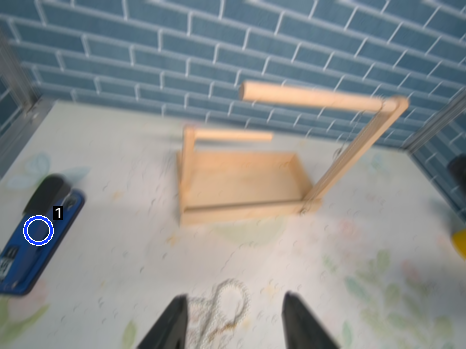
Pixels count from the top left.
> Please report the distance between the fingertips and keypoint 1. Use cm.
31.5 cm away.
